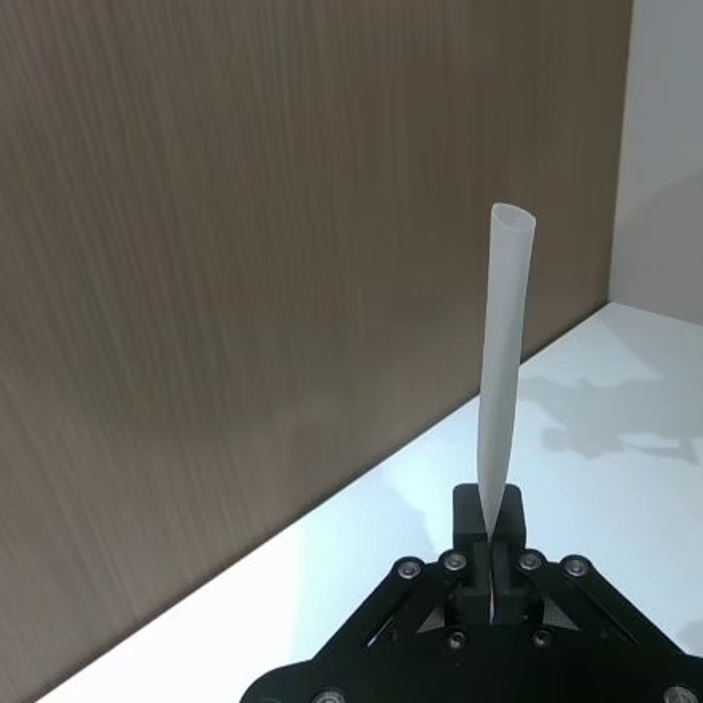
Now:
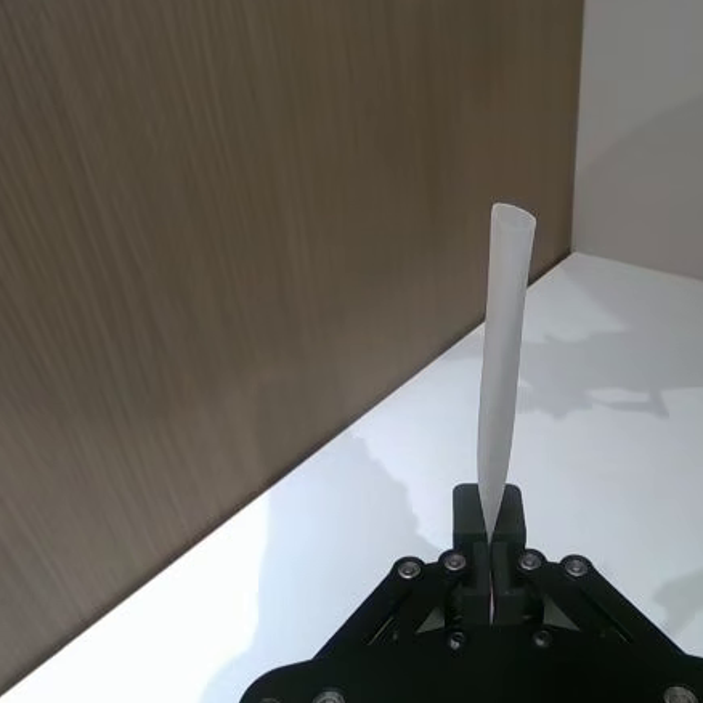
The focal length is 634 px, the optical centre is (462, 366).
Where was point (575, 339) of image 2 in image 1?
[609, 385]
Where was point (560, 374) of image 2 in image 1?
[594, 418]
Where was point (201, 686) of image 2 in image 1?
[241, 691]
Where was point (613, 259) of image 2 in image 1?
[650, 310]
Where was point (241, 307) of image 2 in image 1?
[299, 339]
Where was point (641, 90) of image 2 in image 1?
[680, 151]
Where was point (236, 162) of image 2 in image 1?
[304, 208]
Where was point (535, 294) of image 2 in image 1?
[573, 340]
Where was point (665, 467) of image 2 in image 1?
[693, 512]
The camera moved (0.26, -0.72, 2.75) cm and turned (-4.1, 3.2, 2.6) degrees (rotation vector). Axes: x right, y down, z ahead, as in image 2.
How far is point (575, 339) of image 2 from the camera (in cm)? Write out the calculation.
Match in image 1: (609, 385)
Lens distortion: small
Without the rotation = (609, 385) rotated by (4.1, -3.2, -2.6) degrees = (572, 334)
Parallax in y = 334 - 339 = -5 px, too small to triangulate
Estimated depth ≈ 66.7 cm
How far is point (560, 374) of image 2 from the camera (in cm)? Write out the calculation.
Match in image 1: (594, 418)
Lens distortion: small
Without the rotation = (594, 418) rotated by (4.1, -3.2, -2.6) degrees = (558, 367)
Parallax in y = 367 - 374 = -7 px, too small to triangulate
Estimated depth ≈ 61.2 cm
